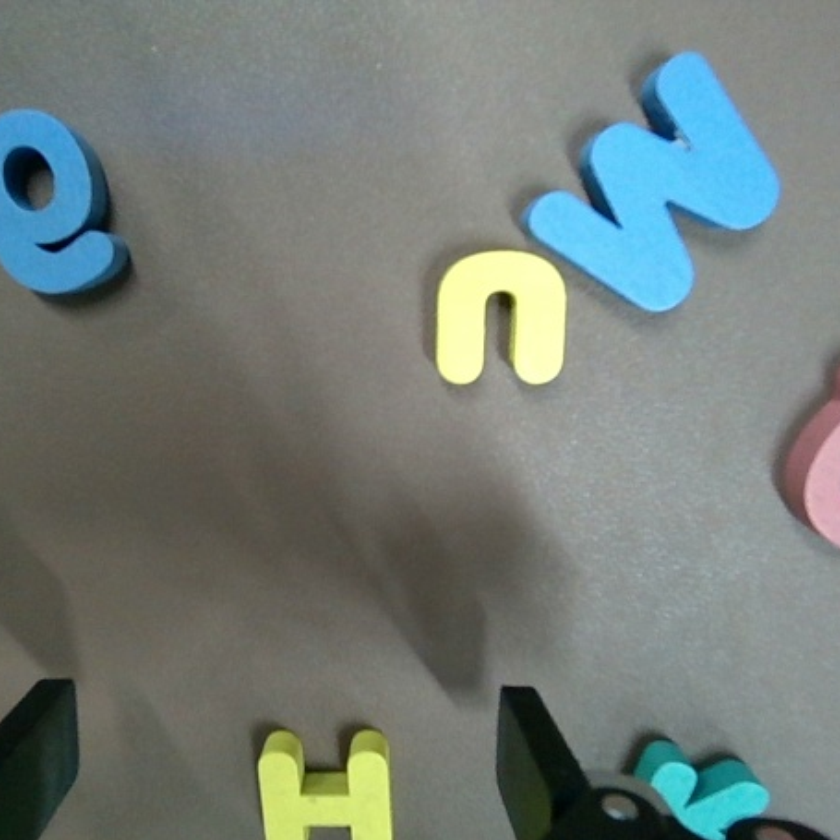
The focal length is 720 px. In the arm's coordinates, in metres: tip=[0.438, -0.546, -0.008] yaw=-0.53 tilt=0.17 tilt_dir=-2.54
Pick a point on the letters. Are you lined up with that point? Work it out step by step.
Letters: at (325, 796)
Where the gripper would land: (290, 718)
Gap right in the image ≈ 0.009 m
Gap up in the image ≈ -0.015 m
Image right, in the arm's axes = (cos(yaw), sin(yaw)) = (cos(-0.53), sin(-0.53)) = (0.863, -0.506)
Image up, in the arm's axes = (-sin(yaw), cos(yaw)) = (0.506, 0.863)
Move = gap right × image right + gap up × image up = 0.009 × (0.863, -0.506) + (-0.015) × (0.506, 0.863) = (0.000, -0.017) m
New position = tip + move = (0.438, -0.546) + (0.000, -0.017) = (0.438, -0.563) m
Length of the move = √(0.000² + (-0.017)²) = 0.017 m
Lined up (within 0.02 m)? 0.017 < 0.02, so yes
